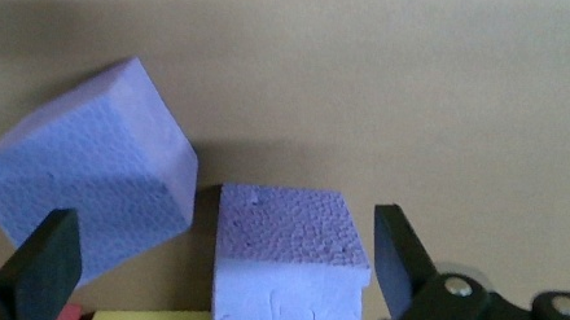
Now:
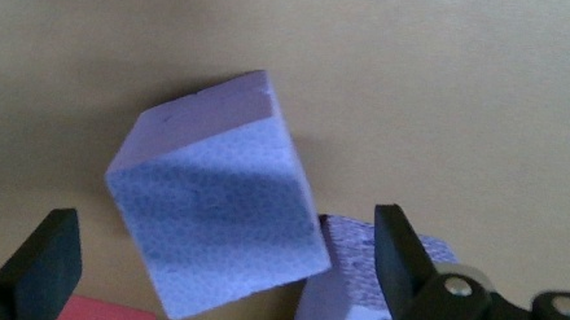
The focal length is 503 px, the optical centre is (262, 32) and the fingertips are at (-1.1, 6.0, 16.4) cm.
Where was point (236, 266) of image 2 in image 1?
[101, 238]
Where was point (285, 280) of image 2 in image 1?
[151, 246]
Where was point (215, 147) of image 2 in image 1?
[58, 130]
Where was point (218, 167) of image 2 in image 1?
[65, 148]
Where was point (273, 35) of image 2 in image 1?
[139, 22]
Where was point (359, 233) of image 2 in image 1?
[251, 196]
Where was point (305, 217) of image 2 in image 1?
[153, 181]
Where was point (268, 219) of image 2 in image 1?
[120, 189]
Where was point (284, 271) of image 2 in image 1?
[146, 236]
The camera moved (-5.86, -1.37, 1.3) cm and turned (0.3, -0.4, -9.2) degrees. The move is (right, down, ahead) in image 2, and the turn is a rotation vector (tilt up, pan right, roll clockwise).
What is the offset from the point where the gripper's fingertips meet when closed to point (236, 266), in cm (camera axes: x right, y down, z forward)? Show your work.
In image 1: (101, 238)
Lens distortion: small
With the camera's turn undone = (101, 238) rotated by (-0.3, 0.4, 9.2) degrees = (73, 212)
Parallax in x = 73 - 236 = -163 px
Pixels from centre = 73 - 262 = -189 px
Depth = (focal length × move right - pixels from centre × move ahead) / parallax = (503 × (-5.86) - (-189) × 1.3) / (-163) = (-2947.58 - (-245.7)) / (-163) = -2701.88 / (-163) = 16.6 cm
Right of the camera = (x - centre x) × depth / focal length = (236 - 262) × 16.6 / 503 = -0.9 cm
Down from the camera = (y - centre y) × depth / focal length = (266 - 32) × 16.6 / 503 = 7.7 cm
Offset = (right, down, depth) - fingertips = (-0.9, 7.7, 16.6) - (-1.1, 6.0, 16.4) = (0.2, 1.7, 0.2) cm
Is that point where the fingertips would close? no
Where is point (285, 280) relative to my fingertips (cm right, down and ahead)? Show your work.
In image 1: (151, 246)
Lens distortion: small
With the camera's turn undone = (151, 246) rotated by (-0.3, 0.4, 9.2) degrees = (121, 228)
Parallax in x = 121 - 285 = -164 px
Pixels from centre = 121 - 262 = -141 px
Depth = (focal length × move right - pixels from centre × move ahead) / parallax = (503 × (-5.86) - (-141) × 1.3) / (-164) = (-2947.58 - (-183.3)) / (-164) = -2764.28 / (-164) = 16.9 cm
Right of the camera = (x - centre x) × depth / focal length = (285 - 262) × 16.9 / 503 = 0.8 cm
Down from the camera = (y - centre y) × depth / focal length = (280 - 32) × 16.9 / 503 = 8.3 cm
Offset = (right, down, depth) - fingertips = (0.8, 8.3, 16.9) - (-1.1, 6.0, 16.4) = (1.9, 2.3, 0.5) cm
Is that point where the fingertips would close? no
